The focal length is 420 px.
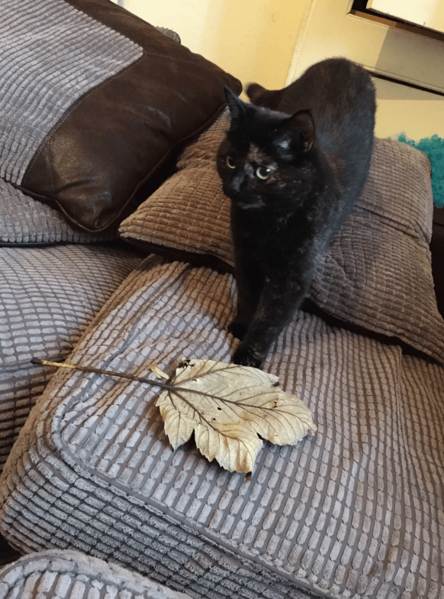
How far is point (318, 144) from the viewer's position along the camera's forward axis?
0.70m

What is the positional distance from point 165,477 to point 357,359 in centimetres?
43

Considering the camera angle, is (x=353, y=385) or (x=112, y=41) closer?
(x=353, y=385)

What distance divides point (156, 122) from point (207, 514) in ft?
2.81

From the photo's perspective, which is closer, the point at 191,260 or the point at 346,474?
the point at 346,474

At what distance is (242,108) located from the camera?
658mm

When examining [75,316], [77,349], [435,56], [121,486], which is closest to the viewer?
[121,486]

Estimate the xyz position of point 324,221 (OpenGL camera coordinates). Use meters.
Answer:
(0.18, 0.13, -0.72)

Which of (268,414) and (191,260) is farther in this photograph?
(191,260)

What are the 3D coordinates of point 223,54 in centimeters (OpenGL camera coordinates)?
(1, 91, -157)

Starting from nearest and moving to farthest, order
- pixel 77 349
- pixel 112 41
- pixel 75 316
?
1. pixel 77 349
2. pixel 75 316
3. pixel 112 41

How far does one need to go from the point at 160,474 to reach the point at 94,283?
460 mm

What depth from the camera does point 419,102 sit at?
1340 mm

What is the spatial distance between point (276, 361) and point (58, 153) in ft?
2.16

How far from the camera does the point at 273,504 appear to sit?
0.45 meters

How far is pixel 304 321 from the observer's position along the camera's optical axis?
2.66ft

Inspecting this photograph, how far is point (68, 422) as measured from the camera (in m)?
0.46

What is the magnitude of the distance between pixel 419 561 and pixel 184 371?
0.33m

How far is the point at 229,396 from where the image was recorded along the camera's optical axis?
52cm

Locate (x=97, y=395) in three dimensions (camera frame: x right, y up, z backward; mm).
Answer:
(-148, -114, -500)

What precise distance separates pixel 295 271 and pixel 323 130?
36 cm

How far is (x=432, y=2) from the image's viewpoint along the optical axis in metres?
1.16

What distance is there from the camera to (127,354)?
57 centimetres
